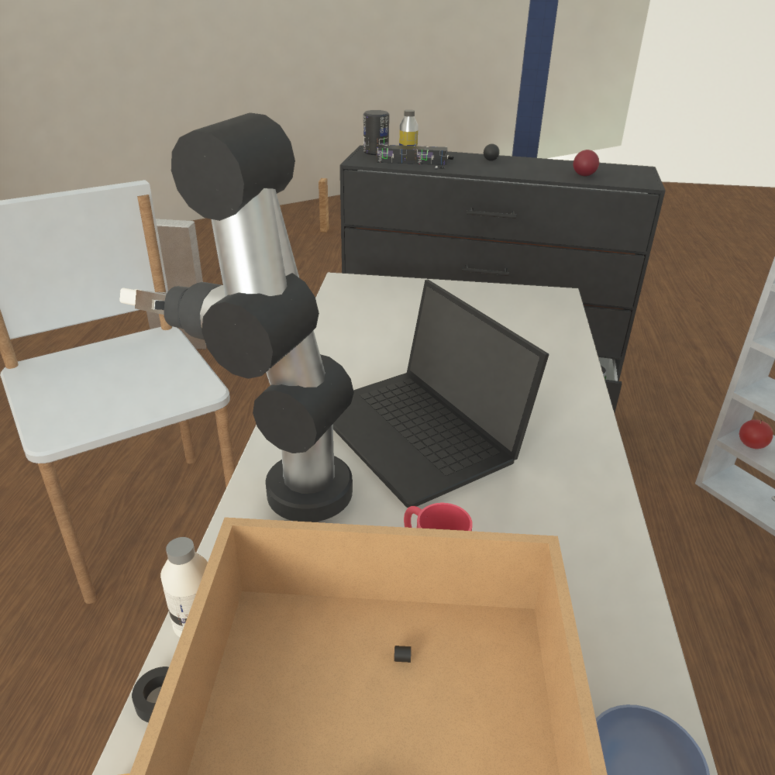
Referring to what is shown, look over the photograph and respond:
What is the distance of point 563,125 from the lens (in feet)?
16.590

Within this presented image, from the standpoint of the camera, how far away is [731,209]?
419.2 centimetres

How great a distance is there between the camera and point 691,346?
273.4 cm

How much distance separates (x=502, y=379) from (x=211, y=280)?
7.792 ft

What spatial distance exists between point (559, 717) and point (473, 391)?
22.24 inches

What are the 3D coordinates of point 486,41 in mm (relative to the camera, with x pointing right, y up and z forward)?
(635, 2225, 4354)

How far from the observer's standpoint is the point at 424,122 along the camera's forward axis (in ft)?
14.389

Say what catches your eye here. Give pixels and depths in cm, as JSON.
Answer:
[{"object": "cap", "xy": [402, 653], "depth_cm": 78.1}]

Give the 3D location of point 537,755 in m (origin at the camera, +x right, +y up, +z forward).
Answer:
(0.155, -0.381, 0.702)

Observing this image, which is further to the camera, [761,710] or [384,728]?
[761,710]

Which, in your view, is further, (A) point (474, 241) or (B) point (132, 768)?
(A) point (474, 241)

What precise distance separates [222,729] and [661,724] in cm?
46.3

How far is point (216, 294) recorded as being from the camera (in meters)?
0.835

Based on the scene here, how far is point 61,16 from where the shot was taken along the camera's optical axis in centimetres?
307.6

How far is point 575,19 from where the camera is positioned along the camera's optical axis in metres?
4.660

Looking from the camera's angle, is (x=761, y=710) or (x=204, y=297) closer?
(x=204, y=297)

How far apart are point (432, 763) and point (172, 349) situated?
1285mm

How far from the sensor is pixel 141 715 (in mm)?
724
